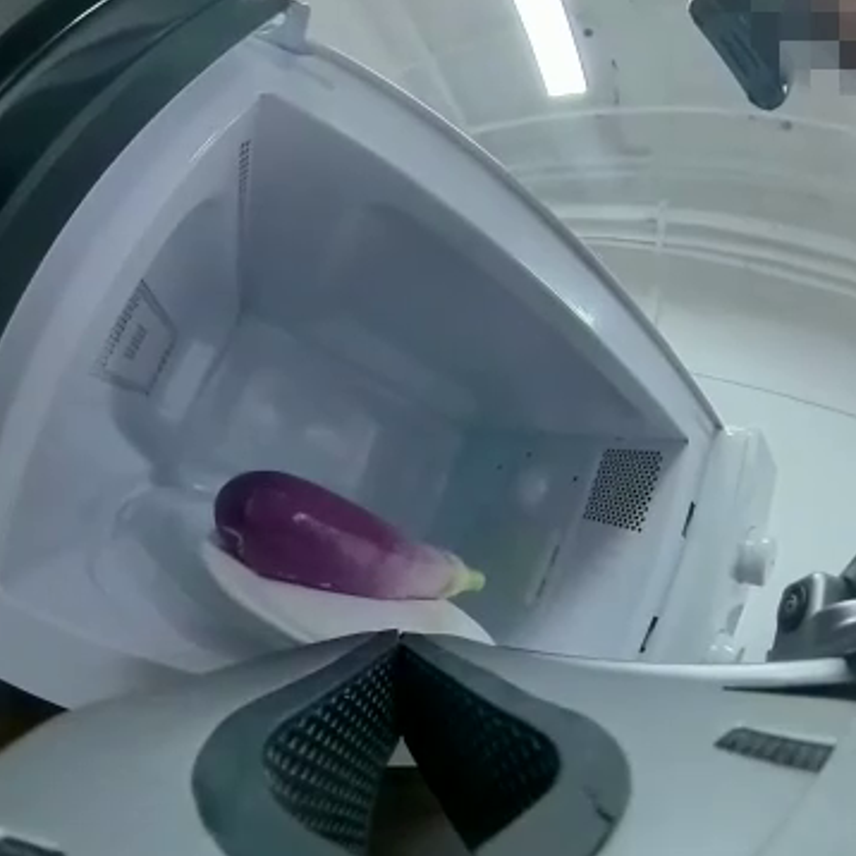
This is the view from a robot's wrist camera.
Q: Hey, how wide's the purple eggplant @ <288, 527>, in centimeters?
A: 3.8 cm.
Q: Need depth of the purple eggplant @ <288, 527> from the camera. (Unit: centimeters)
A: 13.7 cm.
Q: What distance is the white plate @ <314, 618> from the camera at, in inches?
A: 5.2 in.
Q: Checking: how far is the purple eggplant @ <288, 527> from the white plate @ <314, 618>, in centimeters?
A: 3.7 cm.
